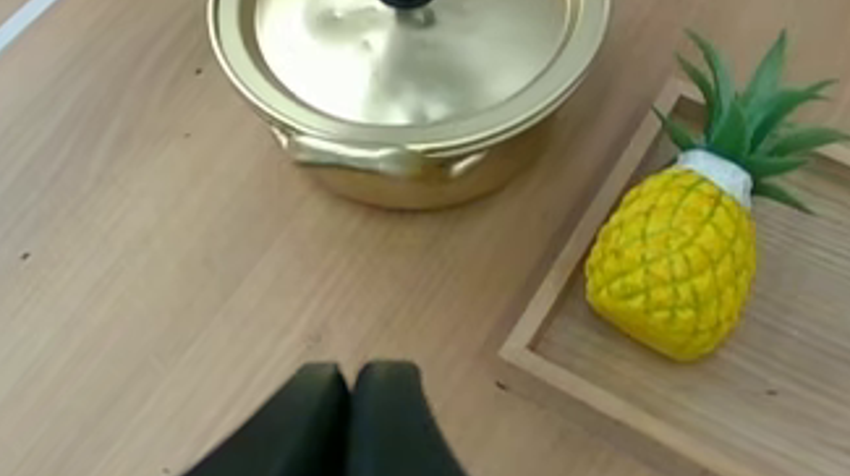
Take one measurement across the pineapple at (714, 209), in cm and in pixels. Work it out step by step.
Actual size ≈ 12.5 cm
Edges: (652, 345), (784, 58)
Apparent size = √((784 − 652)² + (345 − 58)²) = 316 px
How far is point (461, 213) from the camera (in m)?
0.452
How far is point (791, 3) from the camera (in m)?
0.524
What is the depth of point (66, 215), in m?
0.456
